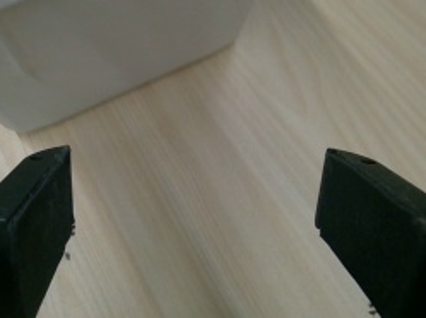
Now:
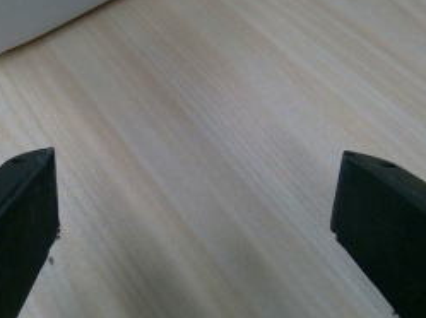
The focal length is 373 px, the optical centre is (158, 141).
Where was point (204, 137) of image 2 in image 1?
[170, 218]
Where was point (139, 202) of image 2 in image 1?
[117, 262]
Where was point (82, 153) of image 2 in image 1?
[82, 218]
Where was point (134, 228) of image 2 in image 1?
[111, 280]
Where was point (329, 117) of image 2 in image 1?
[263, 214]
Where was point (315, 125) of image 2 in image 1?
[252, 220]
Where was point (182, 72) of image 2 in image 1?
[163, 163]
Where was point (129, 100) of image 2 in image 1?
[120, 180]
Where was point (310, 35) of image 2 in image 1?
[265, 144]
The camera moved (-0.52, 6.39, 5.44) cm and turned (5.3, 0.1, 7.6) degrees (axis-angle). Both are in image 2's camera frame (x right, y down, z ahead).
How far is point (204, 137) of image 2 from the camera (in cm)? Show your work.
Match in image 1: (170, 218)
Lens distortion: small
With the camera's turn undone = (170, 218) rotated by (-5.3, -0.1, -7.6) degrees = (182, 252)
Parallax in y = 252 - 137 = 115 px
Pixels from centre = 252 - 141 = 111 px
Depth = (focal length * move down - pixels from centre * move ahead) / parallax = (373 * 6.39 - 111 * 5.44) / 115 = (2383.47 - 603.84) / 115 = 1779.63 / 115 = 15.5 cm
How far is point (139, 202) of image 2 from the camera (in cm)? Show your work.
Match in image 1: (117, 262)
Lens distortion: small
With the camera's turn undone = (117, 262) rotated by (-5.3, -0.1, -7.6) degrees = (134, 306)
Parallax in y = 306 - 202 = 104 px
Pixels from centre = 306 - 141 = 165 px
Depth = (focal length * move down - pixels from centre * move ahead) / parallax = (373 * 6.39 - 165 * 5.44) / 104 = (2383.47 - 897.6) / 104 = 1485.87 / 104 = 14.3 cm
